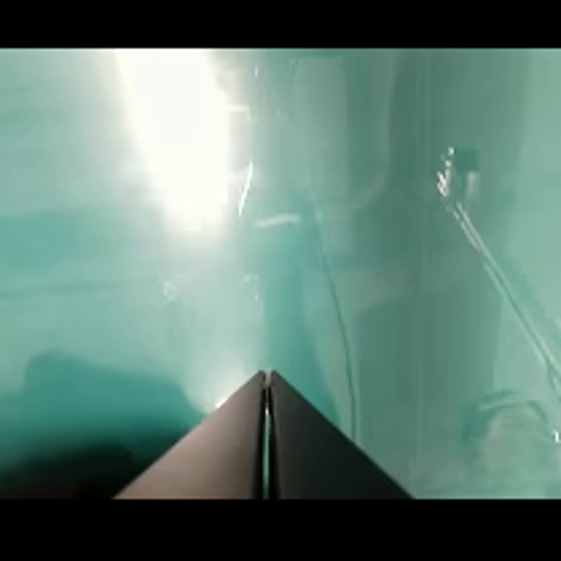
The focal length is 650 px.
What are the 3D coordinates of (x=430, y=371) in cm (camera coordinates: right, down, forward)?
(9.3, 5.6, 40.0)

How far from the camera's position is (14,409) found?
0.412 meters

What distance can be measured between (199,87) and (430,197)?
0.130m

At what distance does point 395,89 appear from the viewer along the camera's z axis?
308mm

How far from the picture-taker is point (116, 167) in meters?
0.329

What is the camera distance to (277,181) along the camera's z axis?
333mm

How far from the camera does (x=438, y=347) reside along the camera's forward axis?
390mm

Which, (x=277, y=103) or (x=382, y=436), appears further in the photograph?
(x=382, y=436)

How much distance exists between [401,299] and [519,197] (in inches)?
3.32

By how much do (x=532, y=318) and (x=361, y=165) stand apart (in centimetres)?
14.3

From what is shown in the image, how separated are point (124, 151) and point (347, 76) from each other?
11.6 cm

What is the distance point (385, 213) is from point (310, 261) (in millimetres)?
49

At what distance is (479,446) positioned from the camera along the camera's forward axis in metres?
0.433

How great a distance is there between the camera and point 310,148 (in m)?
0.324

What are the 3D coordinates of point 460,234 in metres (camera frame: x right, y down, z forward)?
(0.097, -0.025, 0.350)

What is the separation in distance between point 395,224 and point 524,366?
13.1 centimetres

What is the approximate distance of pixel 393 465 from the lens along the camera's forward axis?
0.441 meters

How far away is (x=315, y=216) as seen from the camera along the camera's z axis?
13.52 inches

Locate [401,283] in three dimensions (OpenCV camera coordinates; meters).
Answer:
(0.068, 0.002, 0.367)
